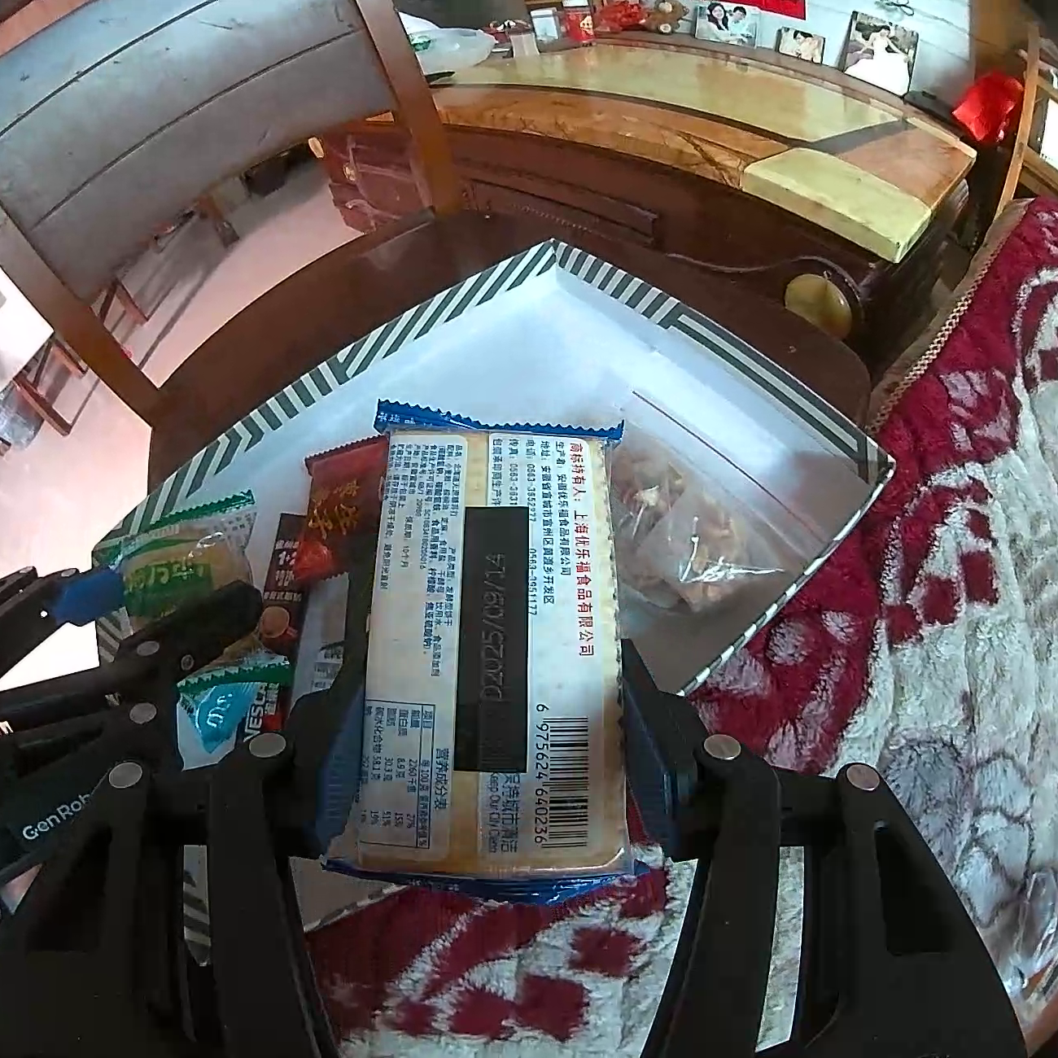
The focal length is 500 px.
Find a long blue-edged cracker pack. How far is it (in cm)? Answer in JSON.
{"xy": [491, 636], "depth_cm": 10.2}
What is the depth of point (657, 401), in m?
0.224
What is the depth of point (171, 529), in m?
0.154
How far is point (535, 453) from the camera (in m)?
0.121
